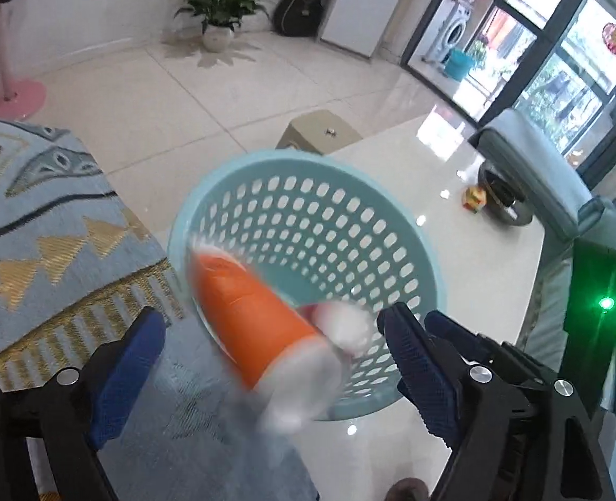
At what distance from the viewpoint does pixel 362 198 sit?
0.370m

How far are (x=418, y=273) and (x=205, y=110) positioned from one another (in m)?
1.261

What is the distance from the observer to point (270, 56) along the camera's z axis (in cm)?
174.2

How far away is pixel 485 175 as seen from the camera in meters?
0.932

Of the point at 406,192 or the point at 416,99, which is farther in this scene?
the point at 416,99

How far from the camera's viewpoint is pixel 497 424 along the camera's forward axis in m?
0.056

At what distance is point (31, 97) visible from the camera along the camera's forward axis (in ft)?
3.026

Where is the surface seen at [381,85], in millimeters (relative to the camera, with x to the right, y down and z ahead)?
(551, -1156, 2066)

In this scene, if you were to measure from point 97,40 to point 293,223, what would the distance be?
1652 millimetres

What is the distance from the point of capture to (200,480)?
91 mm

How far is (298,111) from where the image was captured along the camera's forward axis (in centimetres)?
151.1

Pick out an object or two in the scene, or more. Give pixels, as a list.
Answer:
- orange-labelled bottle (260,329)

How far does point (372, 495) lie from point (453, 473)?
1.374ft

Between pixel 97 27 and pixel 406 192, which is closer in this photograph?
pixel 406 192

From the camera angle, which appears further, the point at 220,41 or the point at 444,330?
the point at 220,41

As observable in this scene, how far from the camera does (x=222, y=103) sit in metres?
1.341

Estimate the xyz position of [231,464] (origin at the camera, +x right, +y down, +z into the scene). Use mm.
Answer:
(-26, 80, 99)

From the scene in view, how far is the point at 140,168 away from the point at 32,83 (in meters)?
0.847
